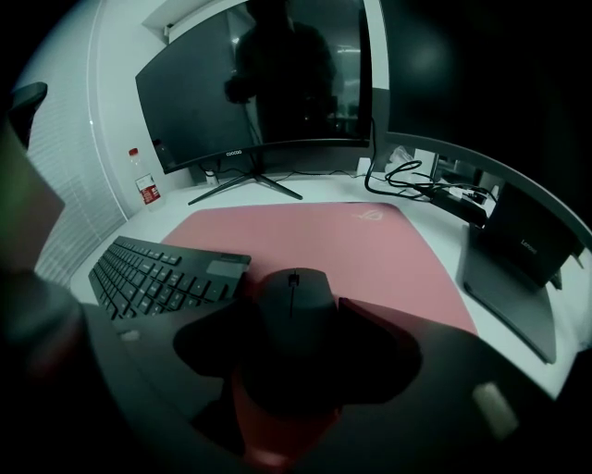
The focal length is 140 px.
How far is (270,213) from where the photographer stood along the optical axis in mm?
226

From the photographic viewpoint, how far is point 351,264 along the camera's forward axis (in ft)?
0.445

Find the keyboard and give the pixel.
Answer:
(156, 273)

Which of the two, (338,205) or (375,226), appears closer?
(375,226)

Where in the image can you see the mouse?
(292,294)

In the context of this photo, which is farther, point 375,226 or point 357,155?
point 357,155

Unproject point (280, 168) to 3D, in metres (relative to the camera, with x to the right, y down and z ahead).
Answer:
(-0.049, -0.202, 0.411)

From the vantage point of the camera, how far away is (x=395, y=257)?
0.437 feet

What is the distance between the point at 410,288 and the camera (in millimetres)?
104

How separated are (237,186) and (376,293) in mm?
427

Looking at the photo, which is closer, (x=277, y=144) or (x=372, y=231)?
(x=372, y=231)

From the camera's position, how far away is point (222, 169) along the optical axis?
1.419 ft

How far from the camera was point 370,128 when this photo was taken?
21.0 cm

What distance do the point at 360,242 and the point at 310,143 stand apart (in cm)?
21.7

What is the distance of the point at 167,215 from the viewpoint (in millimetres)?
316

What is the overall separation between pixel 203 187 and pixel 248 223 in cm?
41.2

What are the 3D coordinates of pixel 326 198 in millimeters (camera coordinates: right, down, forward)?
(60, -71, 275)

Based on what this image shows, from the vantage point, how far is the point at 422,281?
10.6cm

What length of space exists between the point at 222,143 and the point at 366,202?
0.340m

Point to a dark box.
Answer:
[524, 255]
